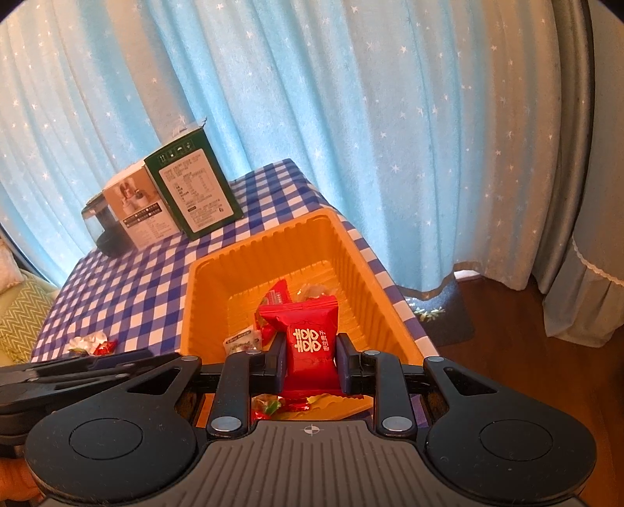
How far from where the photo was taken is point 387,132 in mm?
737

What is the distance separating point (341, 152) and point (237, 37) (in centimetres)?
44.9

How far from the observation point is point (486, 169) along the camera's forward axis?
2.760 ft

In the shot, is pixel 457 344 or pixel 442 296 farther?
pixel 442 296

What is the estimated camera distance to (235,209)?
0.561 meters

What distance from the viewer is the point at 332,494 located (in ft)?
0.125

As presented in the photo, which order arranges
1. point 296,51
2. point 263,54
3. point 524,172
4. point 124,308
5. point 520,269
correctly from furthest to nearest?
point 520,269 > point 524,172 > point 296,51 > point 263,54 > point 124,308

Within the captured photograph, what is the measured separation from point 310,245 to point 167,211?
0.391 metres

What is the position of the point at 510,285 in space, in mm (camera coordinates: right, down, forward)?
(875, 68, 1064)

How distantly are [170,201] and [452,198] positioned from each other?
851mm

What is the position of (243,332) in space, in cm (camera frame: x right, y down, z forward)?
(-7.9, 7.3, 33.0)

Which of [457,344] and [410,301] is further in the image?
[410,301]

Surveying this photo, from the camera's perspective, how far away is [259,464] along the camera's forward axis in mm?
45

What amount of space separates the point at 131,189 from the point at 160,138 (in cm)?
22.5

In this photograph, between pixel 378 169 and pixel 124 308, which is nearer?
pixel 124 308

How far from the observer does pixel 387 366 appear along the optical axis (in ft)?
0.282

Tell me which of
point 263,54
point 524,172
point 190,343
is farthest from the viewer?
point 524,172

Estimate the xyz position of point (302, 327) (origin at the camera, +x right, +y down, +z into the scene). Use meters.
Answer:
(-0.004, 0.028, 0.139)

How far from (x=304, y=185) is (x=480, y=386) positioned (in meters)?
0.574

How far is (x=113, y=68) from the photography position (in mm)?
588

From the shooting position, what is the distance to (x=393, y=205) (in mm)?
898

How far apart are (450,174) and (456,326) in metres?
0.603

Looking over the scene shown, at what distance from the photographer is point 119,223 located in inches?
25.51
